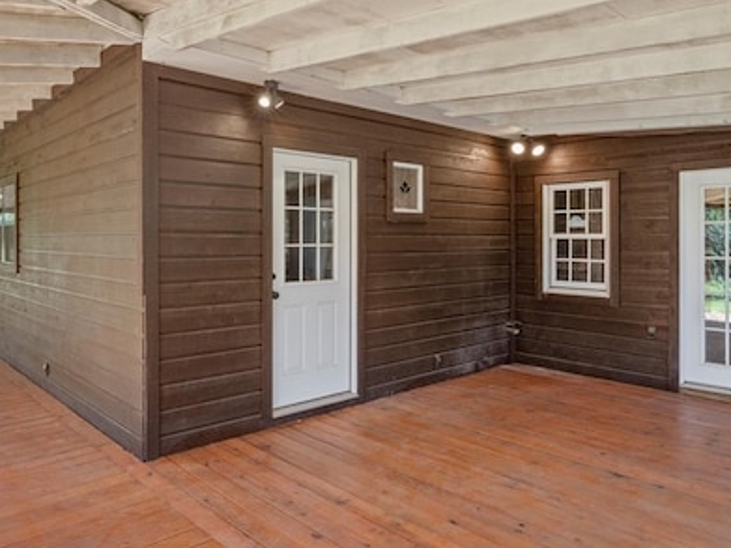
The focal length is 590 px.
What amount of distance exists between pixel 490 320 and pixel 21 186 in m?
4.81

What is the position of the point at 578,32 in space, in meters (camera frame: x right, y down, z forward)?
(1.07, -1.23, 3.08)

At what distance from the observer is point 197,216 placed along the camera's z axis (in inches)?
143

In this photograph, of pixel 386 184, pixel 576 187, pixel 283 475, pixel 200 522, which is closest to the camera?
pixel 200 522

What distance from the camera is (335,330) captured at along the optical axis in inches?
184

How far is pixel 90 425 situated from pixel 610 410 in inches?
152

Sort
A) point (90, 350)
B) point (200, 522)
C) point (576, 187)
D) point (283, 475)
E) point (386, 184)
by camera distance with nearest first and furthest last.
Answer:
point (200, 522), point (283, 475), point (90, 350), point (386, 184), point (576, 187)

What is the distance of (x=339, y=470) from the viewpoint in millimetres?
3390

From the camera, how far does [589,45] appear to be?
10.2ft

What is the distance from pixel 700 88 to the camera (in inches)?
151

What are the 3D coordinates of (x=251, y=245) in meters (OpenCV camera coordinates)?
(-0.79, -0.19, 3.95)

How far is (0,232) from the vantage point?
600cm

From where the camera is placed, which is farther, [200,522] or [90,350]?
[90,350]

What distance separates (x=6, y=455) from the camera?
339cm

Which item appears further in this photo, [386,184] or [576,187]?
[576,187]

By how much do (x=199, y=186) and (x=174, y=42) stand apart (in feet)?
2.97

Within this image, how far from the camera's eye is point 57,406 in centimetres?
435

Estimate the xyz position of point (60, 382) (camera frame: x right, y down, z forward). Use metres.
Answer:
(-2.43, 0.86, 4.50)

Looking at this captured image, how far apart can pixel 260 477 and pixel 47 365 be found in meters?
2.59

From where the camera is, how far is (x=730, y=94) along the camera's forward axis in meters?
4.17

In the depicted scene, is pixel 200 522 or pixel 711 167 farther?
pixel 711 167

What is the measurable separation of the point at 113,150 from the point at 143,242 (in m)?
0.77

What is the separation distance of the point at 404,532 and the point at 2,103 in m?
4.58
